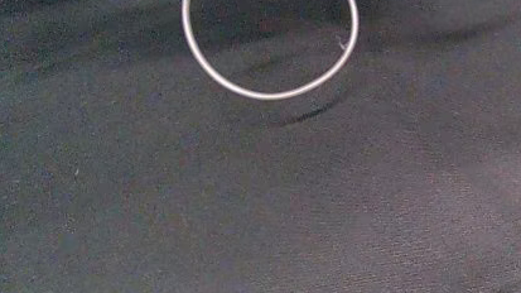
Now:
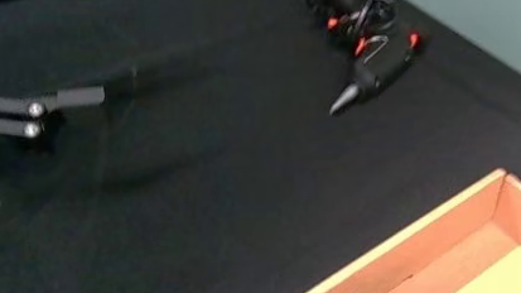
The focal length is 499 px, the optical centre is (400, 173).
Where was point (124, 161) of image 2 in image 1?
[444, 16]
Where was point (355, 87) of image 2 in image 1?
out of view
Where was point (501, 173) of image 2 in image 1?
out of view
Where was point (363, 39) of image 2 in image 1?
out of view
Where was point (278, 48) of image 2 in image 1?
out of view
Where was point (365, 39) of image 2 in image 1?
out of view
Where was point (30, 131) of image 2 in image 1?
out of view
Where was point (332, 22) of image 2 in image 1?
out of view
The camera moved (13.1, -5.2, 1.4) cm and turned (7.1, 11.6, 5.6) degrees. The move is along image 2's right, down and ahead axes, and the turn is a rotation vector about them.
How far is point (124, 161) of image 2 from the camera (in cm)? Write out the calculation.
Same point in image 1: (444, 16)
Lens distortion: small
Without the rotation = (444, 16) rotated by (-7.1, -11.6, -5.6) degrees = (331, 83)
Parallax in x = 331 - 124 = 207 px
Pixels from centre = 331 - 400 = -69 px
Depth = (focal length * move right - pixels from centre * move ahead) / parallax = (499 * 13.1 - (-69) * 1.4) / 207 = (6536.9 - (-96.6)) / 207 = 6633.5 / 207 = 32.0 cm
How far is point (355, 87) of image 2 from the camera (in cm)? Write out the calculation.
Same point in image 1: out of view, so can't triangulate
Depth ~ 36.6 cm
